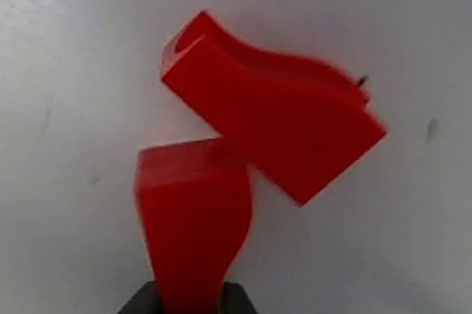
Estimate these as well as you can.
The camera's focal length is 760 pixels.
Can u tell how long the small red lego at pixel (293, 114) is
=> 3.4 cm
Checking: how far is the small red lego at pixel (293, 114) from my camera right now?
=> 11.9 cm
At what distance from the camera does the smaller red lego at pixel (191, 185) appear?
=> 12.1 cm
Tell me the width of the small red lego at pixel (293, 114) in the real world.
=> 1.9 cm
